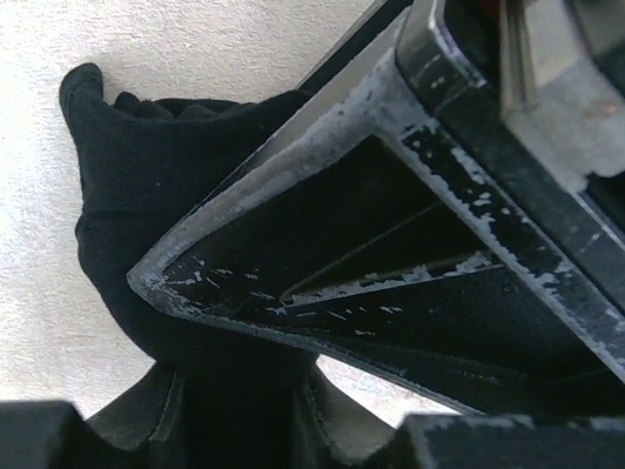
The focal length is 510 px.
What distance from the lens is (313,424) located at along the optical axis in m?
0.082

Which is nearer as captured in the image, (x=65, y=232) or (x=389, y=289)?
(x=389, y=289)

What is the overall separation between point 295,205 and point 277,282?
21 mm

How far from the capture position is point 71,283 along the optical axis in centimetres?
13.3

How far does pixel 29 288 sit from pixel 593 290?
0.421 ft

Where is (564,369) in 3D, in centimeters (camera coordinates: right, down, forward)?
(4.0, 2.2, 8.8)

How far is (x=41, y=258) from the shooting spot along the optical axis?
0.128 meters

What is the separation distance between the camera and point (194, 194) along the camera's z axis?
0.312 ft

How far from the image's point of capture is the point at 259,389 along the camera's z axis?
0.107 metres

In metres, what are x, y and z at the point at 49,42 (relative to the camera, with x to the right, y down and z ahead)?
(-0.062, -0.045, 0.112)

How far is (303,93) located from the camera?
10.6cm

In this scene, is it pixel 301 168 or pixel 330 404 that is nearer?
pixel 301 168

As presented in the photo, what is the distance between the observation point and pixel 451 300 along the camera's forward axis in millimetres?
86

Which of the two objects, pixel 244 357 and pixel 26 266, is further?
pixel 26 266

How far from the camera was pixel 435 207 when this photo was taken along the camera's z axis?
0.074 meters

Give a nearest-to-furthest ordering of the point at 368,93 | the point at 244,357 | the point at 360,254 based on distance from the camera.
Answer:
the point at 368,93 < the point at 360,254 < the point at 244,357

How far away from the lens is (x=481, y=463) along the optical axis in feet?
0.109

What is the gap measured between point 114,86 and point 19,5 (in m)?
0.027

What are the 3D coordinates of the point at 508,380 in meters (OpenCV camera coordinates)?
(0.033, 0.025, 0.093)

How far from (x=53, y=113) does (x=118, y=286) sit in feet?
0.158

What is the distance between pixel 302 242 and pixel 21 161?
79 millimetres

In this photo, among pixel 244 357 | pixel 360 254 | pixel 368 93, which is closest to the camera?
pixel 368 93

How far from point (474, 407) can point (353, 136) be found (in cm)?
5.7
